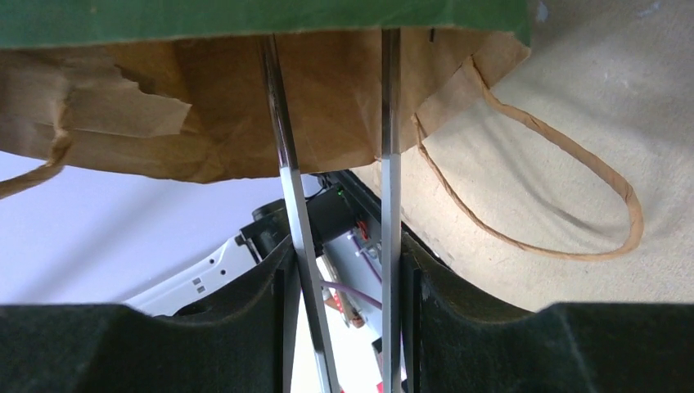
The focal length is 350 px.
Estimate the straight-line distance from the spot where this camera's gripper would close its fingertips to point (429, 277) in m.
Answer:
0.060

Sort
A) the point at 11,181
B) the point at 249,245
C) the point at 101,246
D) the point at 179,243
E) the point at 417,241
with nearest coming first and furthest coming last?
the point at 11,181
the point at 417,241
the point at 249,245
the point at 101,246
the point at 179,243

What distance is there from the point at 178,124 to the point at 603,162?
0.171 metres

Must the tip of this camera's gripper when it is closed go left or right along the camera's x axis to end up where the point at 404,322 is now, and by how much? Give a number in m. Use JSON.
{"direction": "right", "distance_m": 0.018}

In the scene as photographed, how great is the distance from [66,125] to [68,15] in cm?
6.1

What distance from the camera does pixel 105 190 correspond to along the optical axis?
0.601 meters

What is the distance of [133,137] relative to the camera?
0.419 feet

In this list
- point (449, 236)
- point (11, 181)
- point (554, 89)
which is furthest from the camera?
point (449, 236)

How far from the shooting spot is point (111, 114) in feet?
0.387

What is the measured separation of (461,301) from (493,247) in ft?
0.610

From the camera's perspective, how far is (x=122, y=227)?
658mm

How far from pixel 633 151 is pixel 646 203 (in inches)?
0.87

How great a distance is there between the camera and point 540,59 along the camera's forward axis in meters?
0.146

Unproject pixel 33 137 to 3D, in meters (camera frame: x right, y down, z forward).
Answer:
(-0.102, -0.020, 0.111)

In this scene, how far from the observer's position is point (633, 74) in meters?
0.118

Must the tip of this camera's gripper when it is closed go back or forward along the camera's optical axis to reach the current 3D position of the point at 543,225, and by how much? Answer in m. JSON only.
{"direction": "forward", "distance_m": 0.043}

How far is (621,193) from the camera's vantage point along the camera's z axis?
0.468 feet

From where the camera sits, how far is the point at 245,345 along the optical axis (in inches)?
2.49

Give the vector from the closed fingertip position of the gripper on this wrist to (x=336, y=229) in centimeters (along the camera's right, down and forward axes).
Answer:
(-2.0, 2.1, 31.4)

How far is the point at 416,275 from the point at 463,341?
4.3 centimetres

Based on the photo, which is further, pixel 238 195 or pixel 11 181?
pixel 238 195

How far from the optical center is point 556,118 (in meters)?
0.153

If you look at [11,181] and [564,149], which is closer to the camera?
[11,181]

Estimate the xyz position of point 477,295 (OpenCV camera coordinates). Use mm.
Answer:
(29, 22, 81)

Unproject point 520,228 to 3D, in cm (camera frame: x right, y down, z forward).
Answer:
(10.0, 1.6, 21.1)

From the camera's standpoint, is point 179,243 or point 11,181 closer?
point 11,181

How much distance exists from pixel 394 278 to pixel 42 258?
0.764 meters
